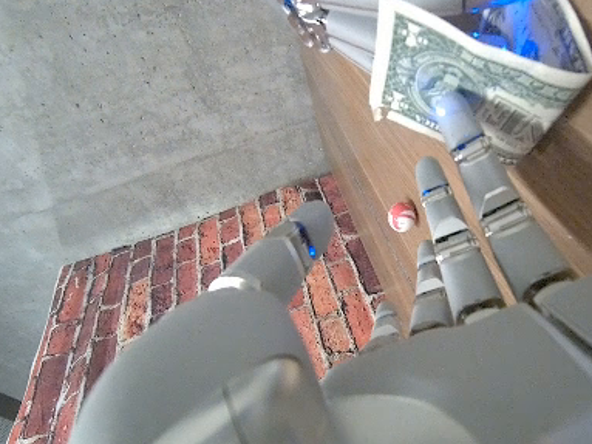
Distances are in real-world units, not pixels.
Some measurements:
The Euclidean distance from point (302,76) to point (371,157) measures 0.584 m.
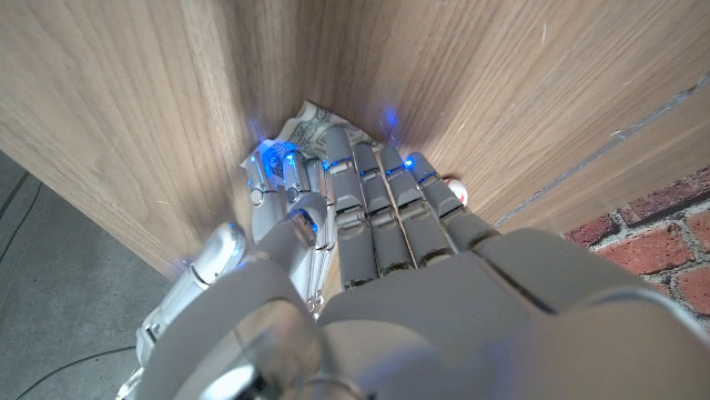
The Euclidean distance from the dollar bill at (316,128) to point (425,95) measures 0.071 m.
